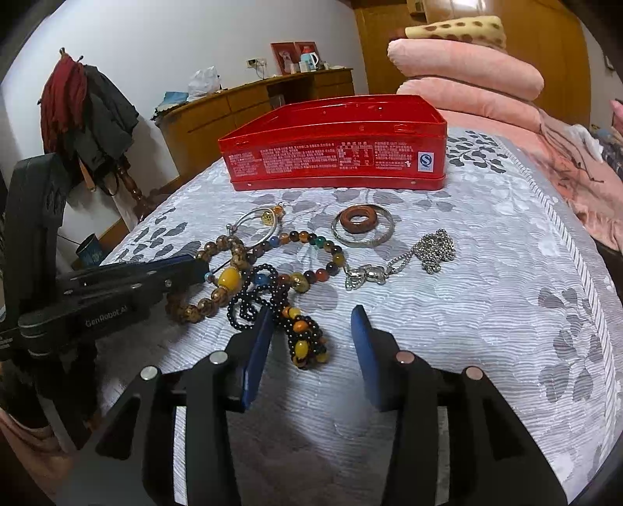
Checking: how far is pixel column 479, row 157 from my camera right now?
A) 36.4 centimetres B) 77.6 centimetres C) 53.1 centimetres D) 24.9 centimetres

D) 24.9 centimetres

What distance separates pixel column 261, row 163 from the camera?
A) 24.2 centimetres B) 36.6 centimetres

A) 24.2 centimetres

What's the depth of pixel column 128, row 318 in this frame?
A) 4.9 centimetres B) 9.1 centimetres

B) 9.1 centimetres

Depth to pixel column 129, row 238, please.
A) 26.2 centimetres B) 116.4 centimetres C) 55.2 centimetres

A) 26.2 centimetres

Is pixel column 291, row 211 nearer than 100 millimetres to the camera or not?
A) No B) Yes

A) No

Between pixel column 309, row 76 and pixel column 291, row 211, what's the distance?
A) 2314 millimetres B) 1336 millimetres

A) 2314 millimetres

